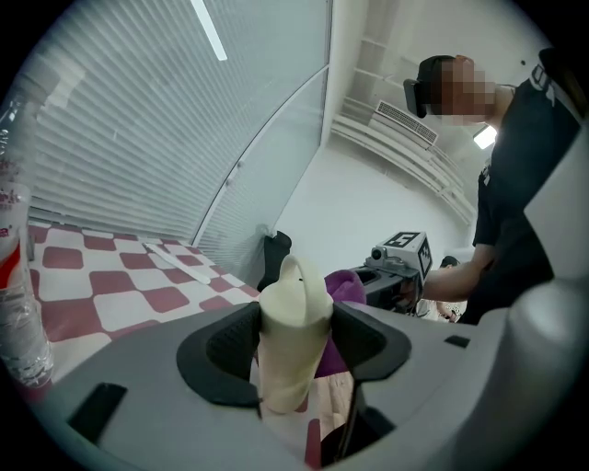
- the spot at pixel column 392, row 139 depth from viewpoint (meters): 1.511
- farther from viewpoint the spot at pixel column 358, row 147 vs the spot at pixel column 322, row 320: spot at pixel column 358, row 147
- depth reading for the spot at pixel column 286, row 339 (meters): 0.093
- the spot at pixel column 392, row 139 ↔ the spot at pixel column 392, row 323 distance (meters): 2.396
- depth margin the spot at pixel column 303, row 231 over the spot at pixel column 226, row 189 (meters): 1.179
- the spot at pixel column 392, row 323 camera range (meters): 0.061
